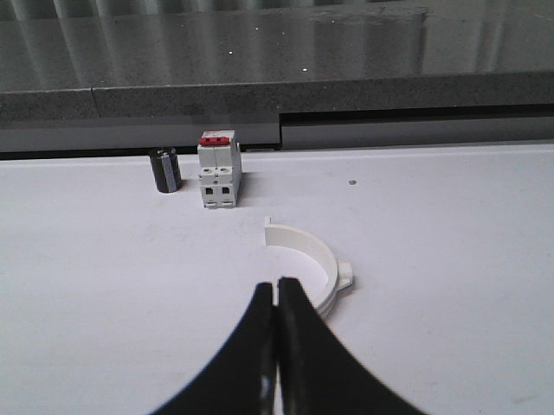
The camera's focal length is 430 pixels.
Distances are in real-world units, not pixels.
Going straight from the spot at [522, 393] to the spot at [82, 265] covers 36 cm.
The depth at the spot at [391, 181] is 49 cm.
The spot at [509, 119] is at a depth of 54 cm.
From the spot at [100, 303] to the spot at [509, 119] it is 51 cm.
Relative to the camera, the spot at [286, 173] sits at a depth of 52 cm.
The distance between the lens and the spot at [95, 252] is 41 cm.
In the depth comparison of the spot at [522, 393] and the spot at [100, 303], the closer one is the spot at [522, 393].
